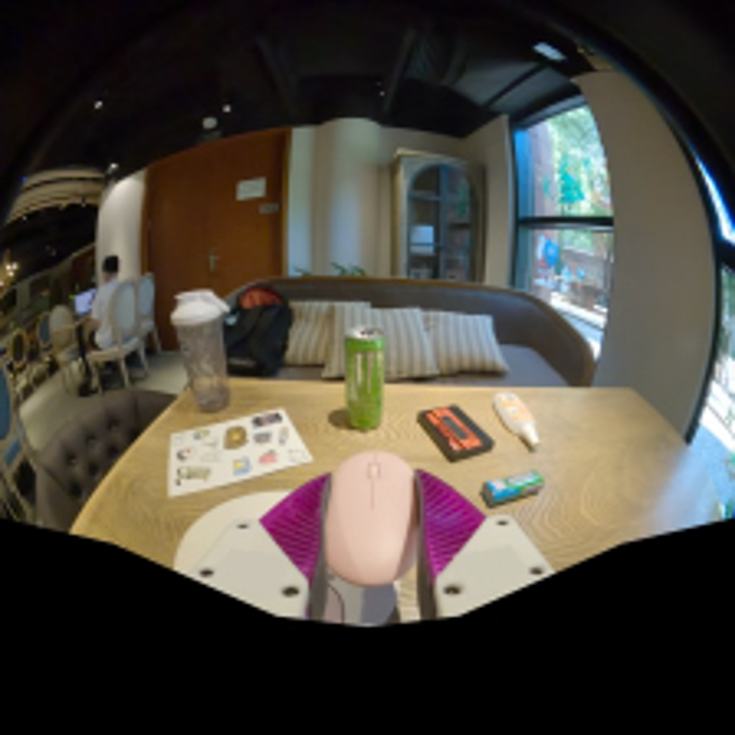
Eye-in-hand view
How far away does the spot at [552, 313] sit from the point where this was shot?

1.22 m

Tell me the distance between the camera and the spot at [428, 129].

2.25 m

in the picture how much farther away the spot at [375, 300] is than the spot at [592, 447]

1.10 m

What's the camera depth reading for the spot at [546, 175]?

1.47 m

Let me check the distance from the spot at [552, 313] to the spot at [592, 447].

1.10 m

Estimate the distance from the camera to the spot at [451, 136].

2.32 m

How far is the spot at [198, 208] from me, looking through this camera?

2.39 m

